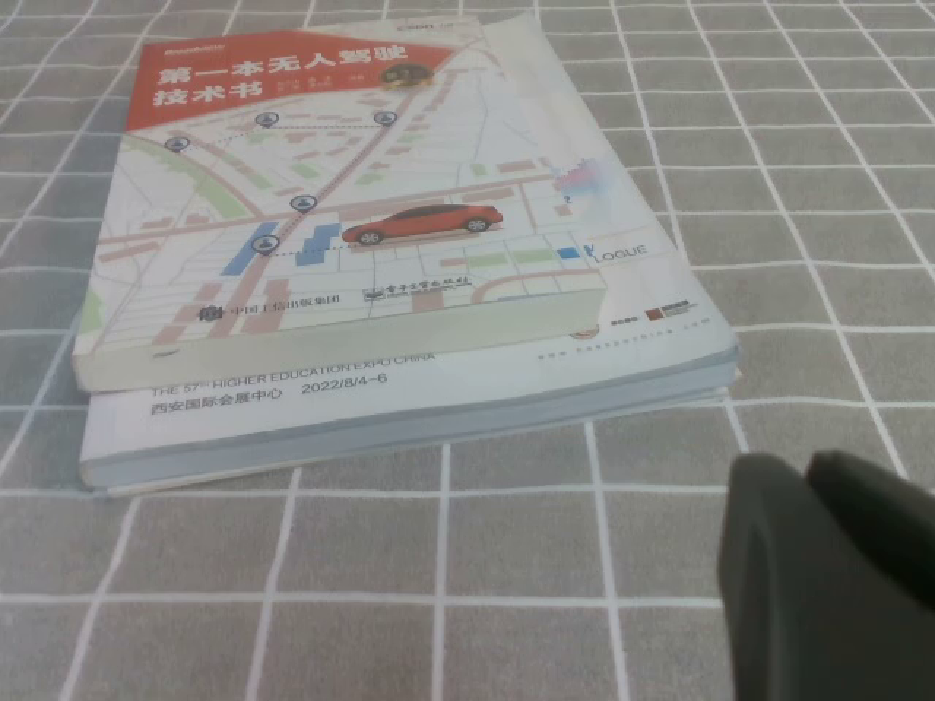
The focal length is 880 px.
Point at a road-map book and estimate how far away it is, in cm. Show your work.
Pixel: (352, 219)
Edges: (103, 221), (586, 163)
Span in pixels = √((586 - 103)² + (221 - 163)²) = 486 px
Real span ≈ 19.8 cm
Distance from the camera = focal length · real span / span in pixels = 880 · 19.8 / 486 = 35.9 cm
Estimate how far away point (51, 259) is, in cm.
37.3
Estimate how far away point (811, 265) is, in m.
0.362
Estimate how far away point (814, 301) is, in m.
0.344
